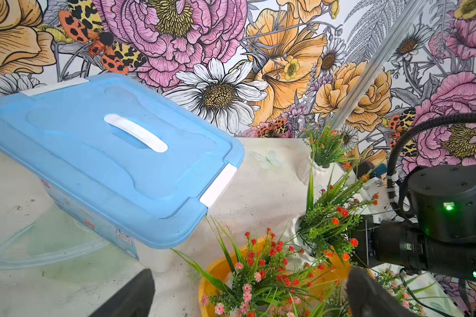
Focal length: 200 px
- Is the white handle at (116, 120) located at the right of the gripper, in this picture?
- no
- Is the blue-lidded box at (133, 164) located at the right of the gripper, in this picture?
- no
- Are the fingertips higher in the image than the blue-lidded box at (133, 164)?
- no
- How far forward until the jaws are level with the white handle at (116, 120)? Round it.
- about 26 centimeters
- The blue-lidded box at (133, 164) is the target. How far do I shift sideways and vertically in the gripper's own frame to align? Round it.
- left: 17 centimeters, then down: 3 centimeters
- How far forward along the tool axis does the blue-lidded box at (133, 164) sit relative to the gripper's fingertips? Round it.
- about 19 centimeters
